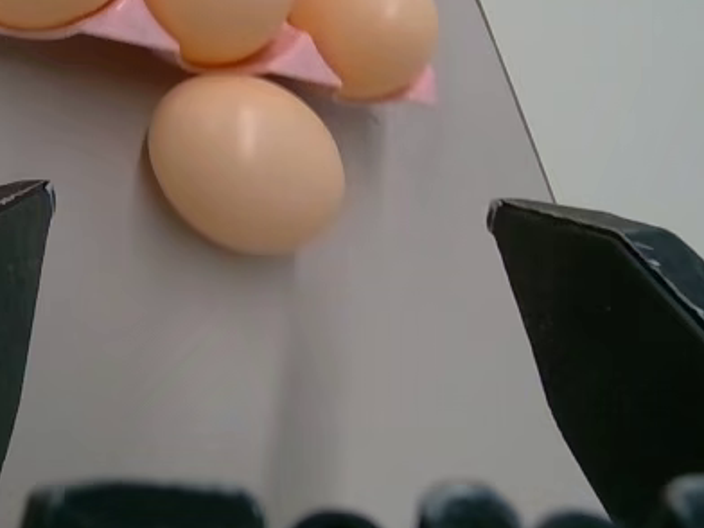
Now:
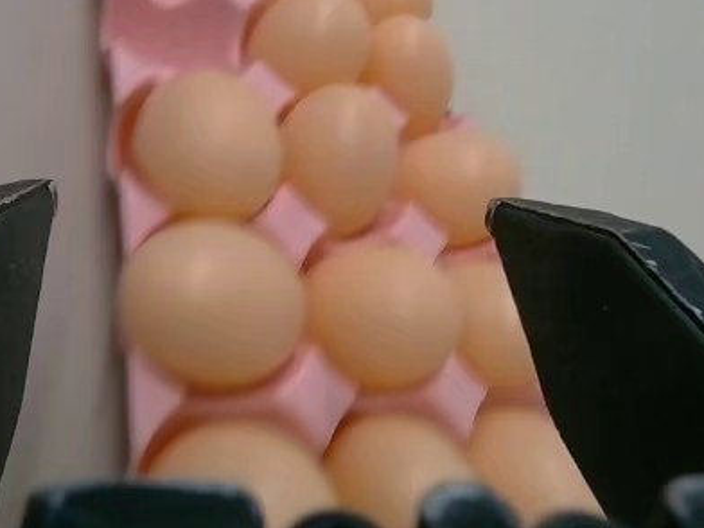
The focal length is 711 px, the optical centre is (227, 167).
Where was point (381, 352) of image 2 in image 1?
out of view
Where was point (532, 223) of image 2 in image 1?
on the gripper
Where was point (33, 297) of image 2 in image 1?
on the gripper
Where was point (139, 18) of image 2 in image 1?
out of view
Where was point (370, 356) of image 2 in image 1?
out of view
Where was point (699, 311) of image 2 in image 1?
on the gripper
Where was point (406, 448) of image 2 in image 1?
out of view
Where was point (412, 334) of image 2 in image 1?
out of view
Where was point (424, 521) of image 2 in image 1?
on the gripper
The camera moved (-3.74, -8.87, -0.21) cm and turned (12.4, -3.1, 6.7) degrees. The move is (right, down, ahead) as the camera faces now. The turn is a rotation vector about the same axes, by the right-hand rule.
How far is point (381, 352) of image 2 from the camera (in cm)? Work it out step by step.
Match in image 1: out of view, so can't triangulate
Estimated depth: about 18.2 cm
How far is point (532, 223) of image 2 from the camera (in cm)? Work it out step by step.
Match in image 1: it moves with the camera, so can't triangulate
Estimated depth: about 9.1 cm
